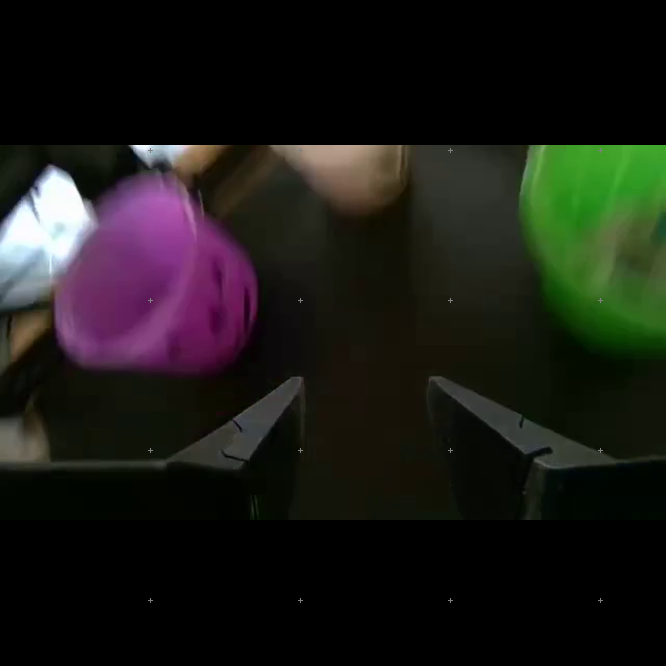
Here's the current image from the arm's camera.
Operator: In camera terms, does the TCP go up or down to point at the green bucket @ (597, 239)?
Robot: In the wrist camera frame, the gripper points at the green bucket @ (597, 239) by going up.
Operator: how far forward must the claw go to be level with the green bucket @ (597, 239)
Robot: Ignoring sideways offset, the green bucket @ (597, 239) is ahead of the fingertips along the gripper's axis by 16.2 centimeters.
